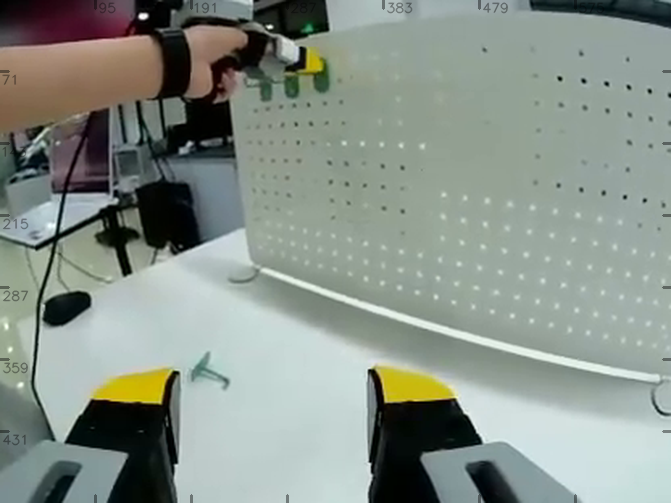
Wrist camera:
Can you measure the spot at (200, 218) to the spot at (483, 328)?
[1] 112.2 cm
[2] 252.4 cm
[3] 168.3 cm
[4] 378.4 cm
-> [2]
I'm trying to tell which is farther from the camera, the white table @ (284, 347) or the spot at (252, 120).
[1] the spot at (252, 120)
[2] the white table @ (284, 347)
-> [1]
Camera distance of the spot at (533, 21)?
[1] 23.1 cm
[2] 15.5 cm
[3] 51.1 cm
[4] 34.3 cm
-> [1]
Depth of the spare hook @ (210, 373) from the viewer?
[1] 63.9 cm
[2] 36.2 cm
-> [2]
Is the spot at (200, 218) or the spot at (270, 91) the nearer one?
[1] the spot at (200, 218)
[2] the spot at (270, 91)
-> [2]
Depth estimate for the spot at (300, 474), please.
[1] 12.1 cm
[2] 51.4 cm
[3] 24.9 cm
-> [3]
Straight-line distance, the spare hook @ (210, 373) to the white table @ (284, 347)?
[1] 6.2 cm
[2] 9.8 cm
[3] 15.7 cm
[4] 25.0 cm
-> [2]
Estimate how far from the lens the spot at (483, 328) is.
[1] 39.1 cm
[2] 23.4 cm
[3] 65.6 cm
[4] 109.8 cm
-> [1]
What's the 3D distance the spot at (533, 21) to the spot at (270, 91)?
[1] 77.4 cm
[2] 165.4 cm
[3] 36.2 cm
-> [3]
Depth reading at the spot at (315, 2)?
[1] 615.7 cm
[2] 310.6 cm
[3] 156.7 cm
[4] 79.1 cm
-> [2]
